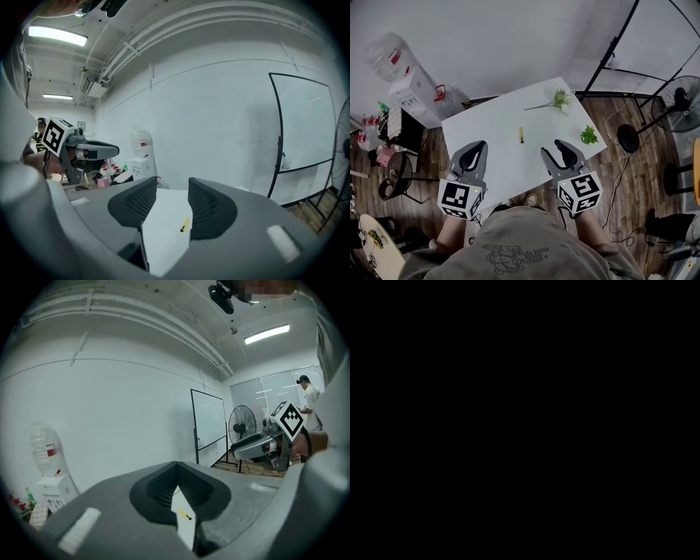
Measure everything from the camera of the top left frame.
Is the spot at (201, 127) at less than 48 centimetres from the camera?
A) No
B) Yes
A) No
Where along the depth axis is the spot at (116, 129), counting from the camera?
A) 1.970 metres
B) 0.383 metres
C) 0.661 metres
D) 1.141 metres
A) 1.970 metres
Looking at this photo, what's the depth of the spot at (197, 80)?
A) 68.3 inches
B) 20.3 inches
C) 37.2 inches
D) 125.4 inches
C) 37.2 inches
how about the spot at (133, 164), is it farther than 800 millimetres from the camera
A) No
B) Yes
B) Yes
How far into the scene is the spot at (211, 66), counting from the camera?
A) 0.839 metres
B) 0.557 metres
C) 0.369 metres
A) 0.839 metres
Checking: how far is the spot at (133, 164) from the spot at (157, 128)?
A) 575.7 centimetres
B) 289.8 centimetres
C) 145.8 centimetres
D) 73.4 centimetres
D) 73.4 centimetres
